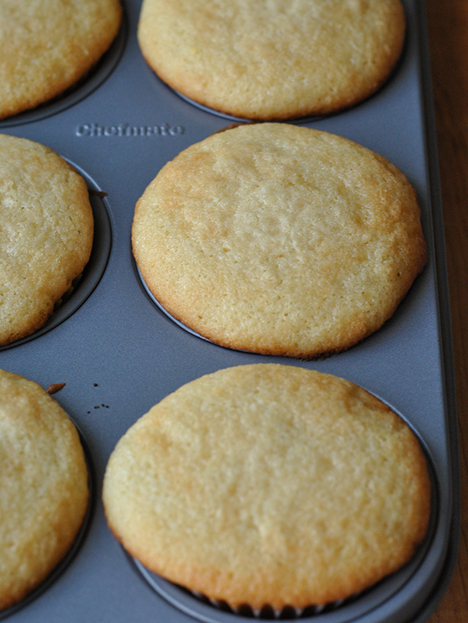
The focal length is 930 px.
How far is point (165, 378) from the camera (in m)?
0.234
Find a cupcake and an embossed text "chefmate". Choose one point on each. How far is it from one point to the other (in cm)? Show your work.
Cupcake: pixel (269, 488), depth ~ 20.8 cm
Embossed text "chefmate": pixel (128, 130), depth ~ 27.6 cm
Difference across the image ~ 10.1 cm
Depth difference = 27.6 - 20.8 = 6.8 cm
Distance = sqrt(difference across the image**2 + depth difference**2) = sqrt(10.1**2 + 6.8**2) = 12.2 cm
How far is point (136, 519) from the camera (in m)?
0.208
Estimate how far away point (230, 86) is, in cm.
27.2
